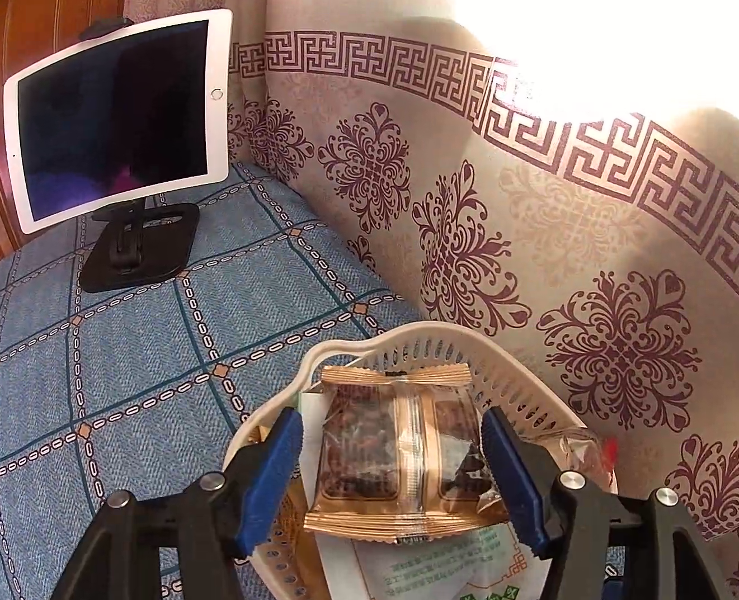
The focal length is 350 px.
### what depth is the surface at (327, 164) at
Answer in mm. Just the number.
366

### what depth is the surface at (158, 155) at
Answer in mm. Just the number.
247

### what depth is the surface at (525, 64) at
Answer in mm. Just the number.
125

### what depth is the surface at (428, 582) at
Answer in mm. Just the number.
78

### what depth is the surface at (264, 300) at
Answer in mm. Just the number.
294

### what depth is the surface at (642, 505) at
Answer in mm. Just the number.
55

